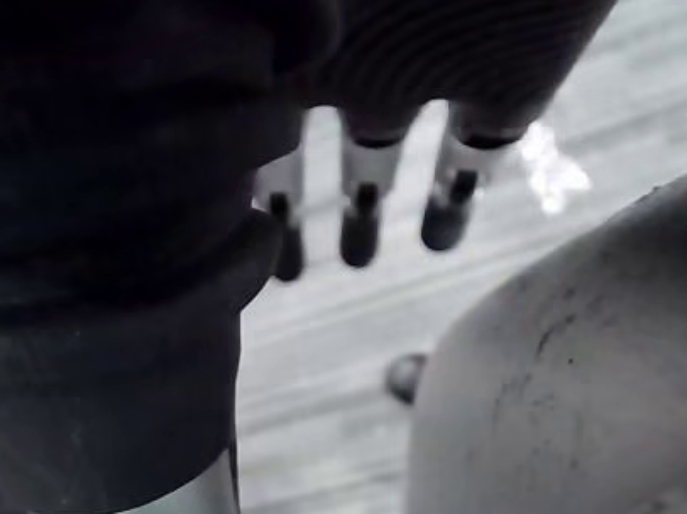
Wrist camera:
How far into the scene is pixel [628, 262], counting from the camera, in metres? 0.108
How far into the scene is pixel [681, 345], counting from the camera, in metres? 0.092
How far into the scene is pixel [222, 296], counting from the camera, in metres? 0.068
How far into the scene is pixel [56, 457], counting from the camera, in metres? 0.069
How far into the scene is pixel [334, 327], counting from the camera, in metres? 0.552
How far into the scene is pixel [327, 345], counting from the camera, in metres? 0.548
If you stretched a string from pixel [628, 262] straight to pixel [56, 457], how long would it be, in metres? 0.110
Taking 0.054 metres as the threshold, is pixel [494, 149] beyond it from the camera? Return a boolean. true
